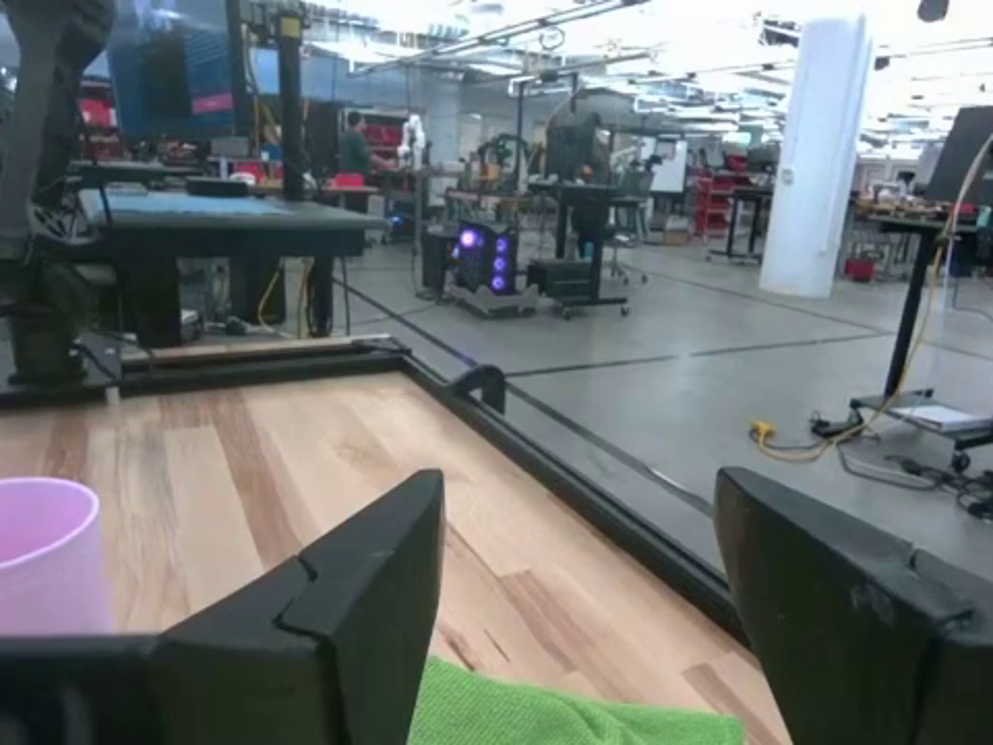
the mug at x=9, y=537 distance from lens - 318 millimetres.
the green cloth at x=474, y=710 distance from lens - 254 millimetres.
EE vertical move in image to aim at the mug at x=9, y=537 - Down.
Vertical direction from the tool axis to the green cloth at x=474, y=710 in wrist view - Down.
